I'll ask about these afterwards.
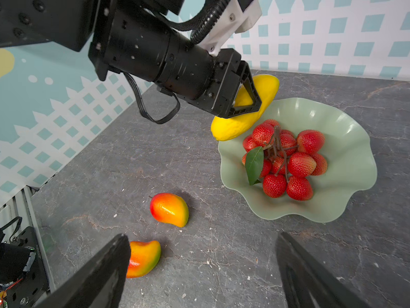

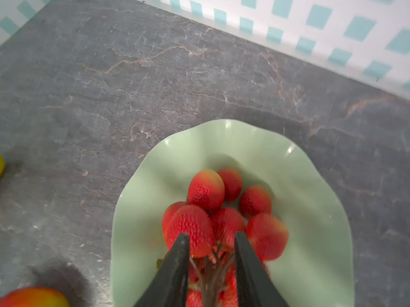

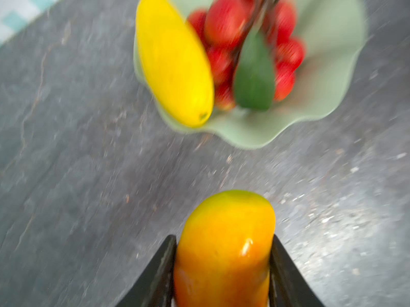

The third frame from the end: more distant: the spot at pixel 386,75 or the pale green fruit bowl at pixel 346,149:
the spot at pixel 386,75
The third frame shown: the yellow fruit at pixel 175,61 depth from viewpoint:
5.3 inches
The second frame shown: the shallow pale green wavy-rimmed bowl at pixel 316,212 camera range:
6.8 inches
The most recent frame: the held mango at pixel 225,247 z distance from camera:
2.9 inches
